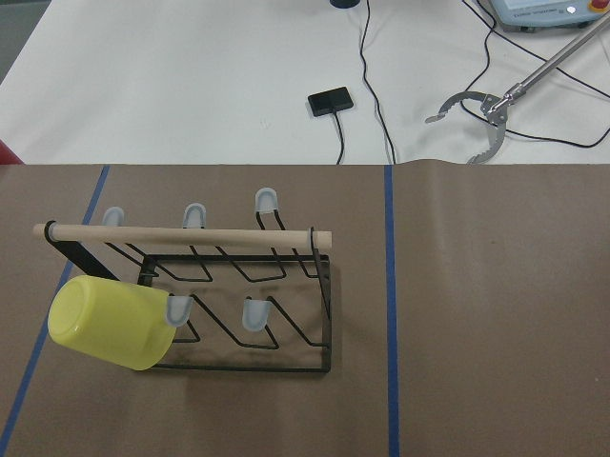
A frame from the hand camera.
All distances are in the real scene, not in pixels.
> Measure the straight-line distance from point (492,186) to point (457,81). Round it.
33 cm
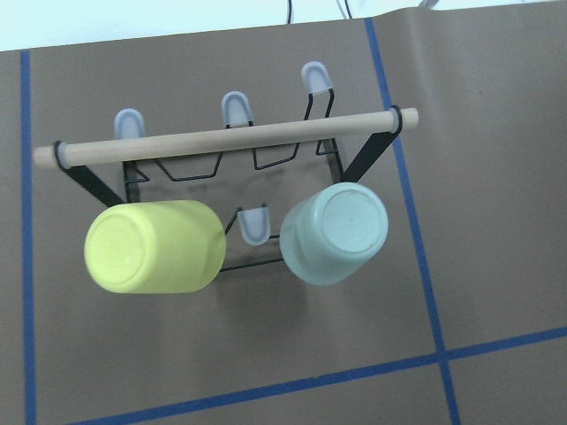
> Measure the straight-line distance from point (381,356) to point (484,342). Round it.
11 cm
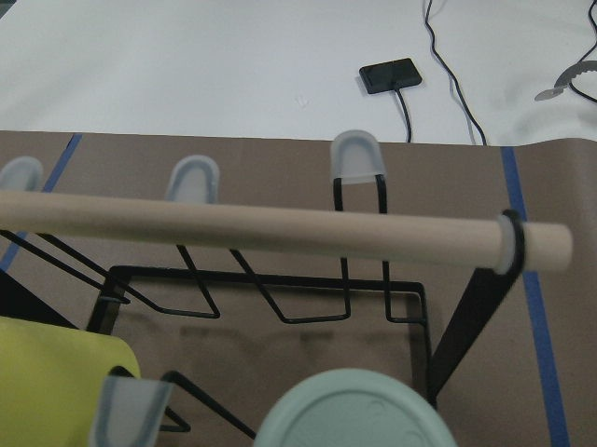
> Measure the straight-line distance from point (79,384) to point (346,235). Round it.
12 cm
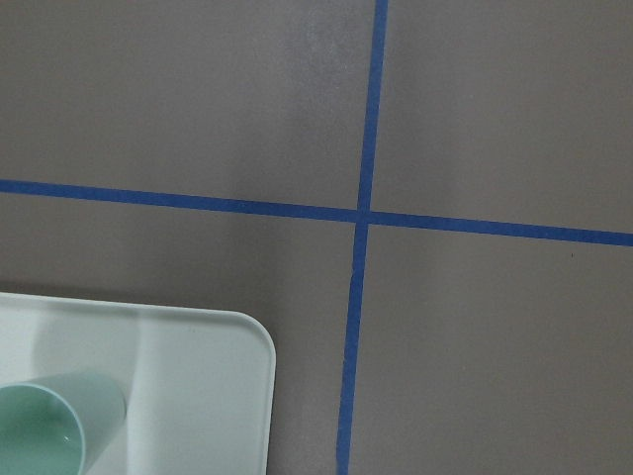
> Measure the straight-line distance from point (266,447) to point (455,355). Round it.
16 cm
